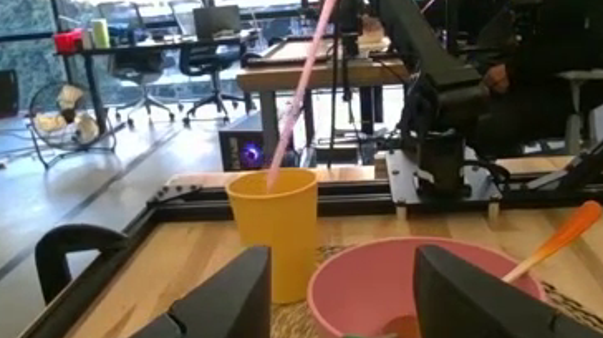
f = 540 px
the orange utensil at pixel (557, 241) lateral offset from the fingertips:
Right: 16.8 centimetres.
the yellow cup at pixel (272, 231) depth along approach from fingertips:
31.0 centimetres.
the orange utensil at pixel (557, 241) offset from the fingertips along pointing direction:
23.4 centimetres.
hand lateral shift for the yellow cup at pixel (272, 231):
Left: 3.2 centimetres.
